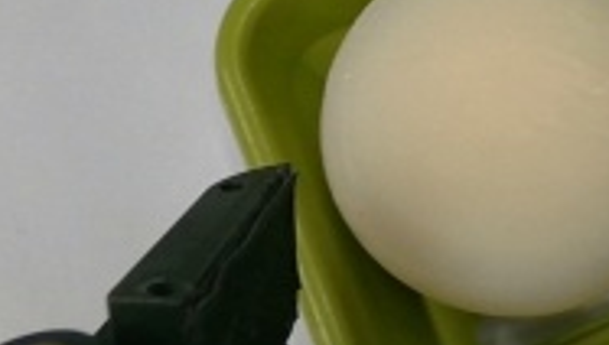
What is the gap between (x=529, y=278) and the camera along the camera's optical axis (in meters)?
0.113

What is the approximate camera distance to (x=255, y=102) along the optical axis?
13.7 centimetres

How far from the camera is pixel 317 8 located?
14.5cm

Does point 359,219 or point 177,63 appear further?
point 177,63

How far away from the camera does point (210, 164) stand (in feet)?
0.571

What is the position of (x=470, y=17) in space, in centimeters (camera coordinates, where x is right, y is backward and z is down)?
(2.9, -11.8, -2.7)

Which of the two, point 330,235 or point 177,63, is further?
point 177,63

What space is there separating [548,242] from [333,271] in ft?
0.127

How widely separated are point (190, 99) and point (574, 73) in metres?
0.098

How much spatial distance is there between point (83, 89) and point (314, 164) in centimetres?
7.5

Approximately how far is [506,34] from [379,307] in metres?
0.057

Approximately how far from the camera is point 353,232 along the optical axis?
0.129 metres

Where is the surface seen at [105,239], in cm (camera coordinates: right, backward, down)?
(-4.5, -17.7, 1.5)

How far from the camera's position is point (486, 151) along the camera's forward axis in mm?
114

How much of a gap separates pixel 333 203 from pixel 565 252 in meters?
0.047

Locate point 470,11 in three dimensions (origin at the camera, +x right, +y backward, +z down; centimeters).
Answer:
(2.9, -11.8, -2.8)

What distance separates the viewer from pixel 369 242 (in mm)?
126

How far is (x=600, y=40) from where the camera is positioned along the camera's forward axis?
4.37 inches

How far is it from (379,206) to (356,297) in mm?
19

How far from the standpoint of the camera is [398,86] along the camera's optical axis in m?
0.121
